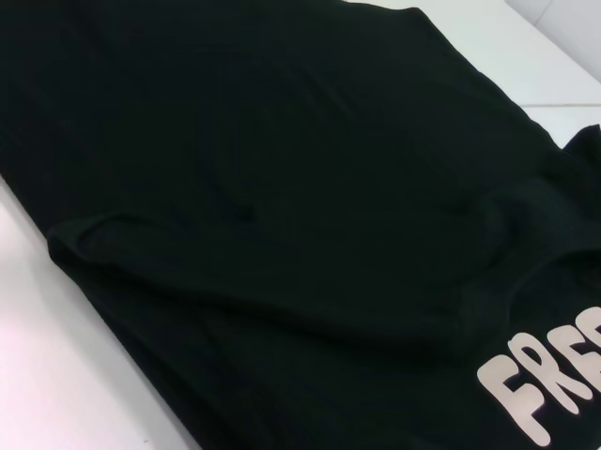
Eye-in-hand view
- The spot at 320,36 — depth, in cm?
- Around 50.7cm
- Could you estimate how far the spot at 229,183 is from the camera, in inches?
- Around 12.7in
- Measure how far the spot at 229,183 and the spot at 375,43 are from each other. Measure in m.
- Around 0.291m
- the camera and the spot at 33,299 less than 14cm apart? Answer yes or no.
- No
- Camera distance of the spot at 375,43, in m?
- Around 0.545m
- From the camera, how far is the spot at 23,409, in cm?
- Around 19.8cm
